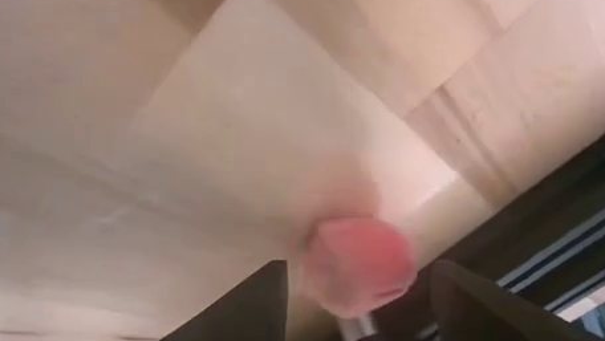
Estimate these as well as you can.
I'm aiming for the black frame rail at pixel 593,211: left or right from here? Should be right.
